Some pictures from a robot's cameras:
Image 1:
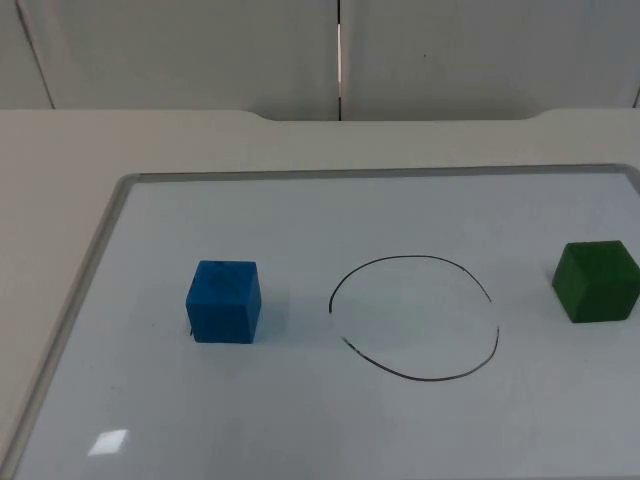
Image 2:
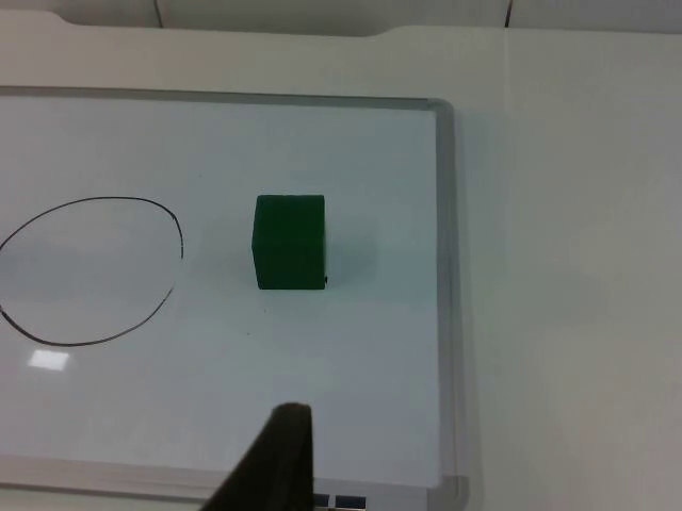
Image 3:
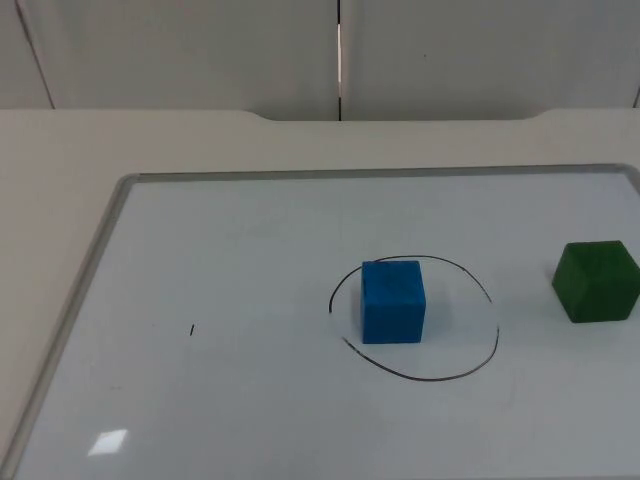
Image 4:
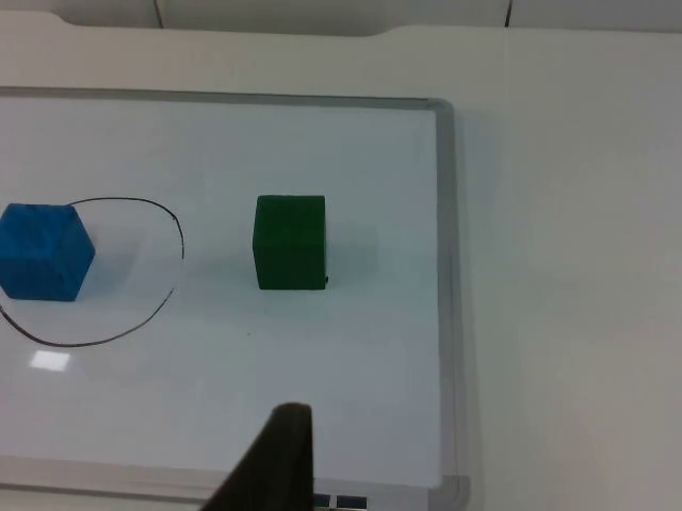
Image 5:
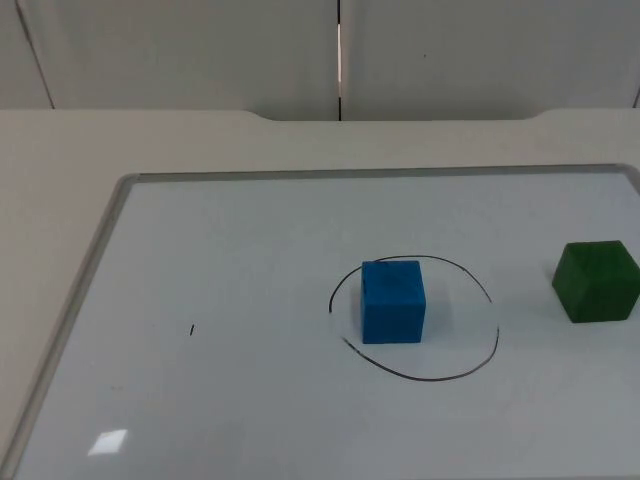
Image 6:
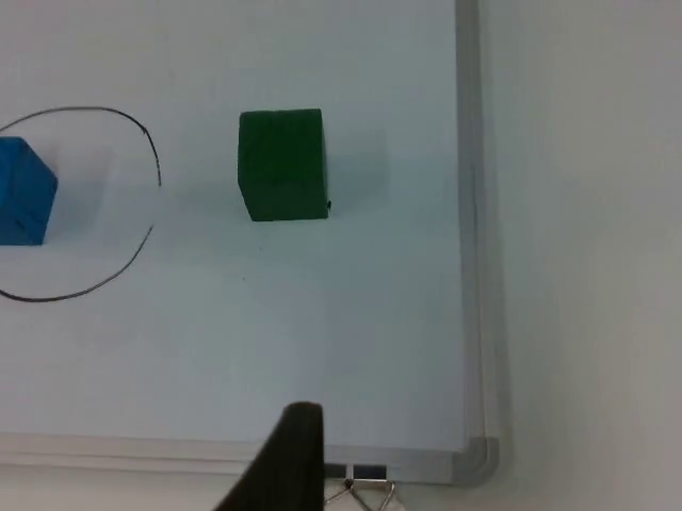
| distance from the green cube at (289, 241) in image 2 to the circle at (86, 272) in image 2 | 16.6 centimeters |
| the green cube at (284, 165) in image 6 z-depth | 36.1 centimeters |
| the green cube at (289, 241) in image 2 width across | 4.9 centimeters |
